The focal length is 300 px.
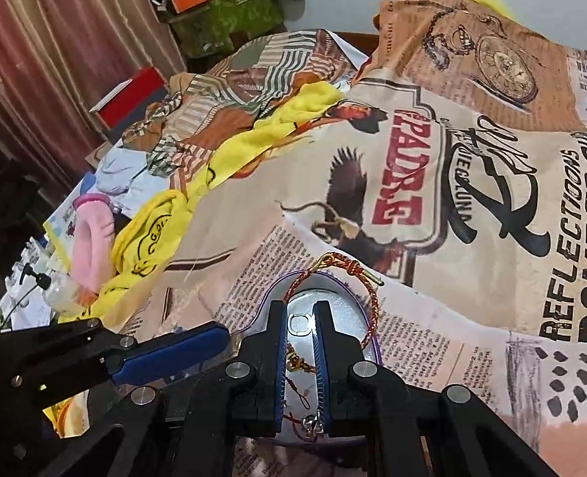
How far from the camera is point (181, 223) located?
0.407 metres

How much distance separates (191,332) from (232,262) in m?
0.091

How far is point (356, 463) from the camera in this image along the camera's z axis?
0.123 meters

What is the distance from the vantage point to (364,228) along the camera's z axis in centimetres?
22.2

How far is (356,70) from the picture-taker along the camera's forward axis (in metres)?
0.769

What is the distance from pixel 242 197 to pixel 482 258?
0.673 ft

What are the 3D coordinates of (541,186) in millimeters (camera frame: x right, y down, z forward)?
(201, -42, 182)

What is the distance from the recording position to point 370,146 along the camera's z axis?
24.4 centimetres

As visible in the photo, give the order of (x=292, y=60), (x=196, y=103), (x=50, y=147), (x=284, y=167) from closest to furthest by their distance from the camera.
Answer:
(x=284, y=167)
(x=196, y=103)
(x=292, y=60)
(x=50, y=147)

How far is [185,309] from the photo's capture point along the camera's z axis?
207 mm

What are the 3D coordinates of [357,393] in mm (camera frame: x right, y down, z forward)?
(17, 42, 73)

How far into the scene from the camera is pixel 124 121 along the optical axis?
885 millimetres

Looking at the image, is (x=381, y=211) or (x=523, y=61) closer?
(x=381, y=211)

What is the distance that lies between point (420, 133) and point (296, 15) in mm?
1556

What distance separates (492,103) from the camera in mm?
340

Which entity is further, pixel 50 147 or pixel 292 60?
pixel 50 147

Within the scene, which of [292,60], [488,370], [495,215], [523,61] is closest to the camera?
[488,370]

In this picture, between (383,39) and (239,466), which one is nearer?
(239,466)

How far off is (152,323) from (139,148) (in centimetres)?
58.9

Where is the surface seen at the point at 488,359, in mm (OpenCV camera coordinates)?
(115, 71, 141)

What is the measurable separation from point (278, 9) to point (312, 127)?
5.026 feet

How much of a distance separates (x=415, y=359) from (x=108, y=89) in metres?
1.746

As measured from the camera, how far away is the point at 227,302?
0.671 ft
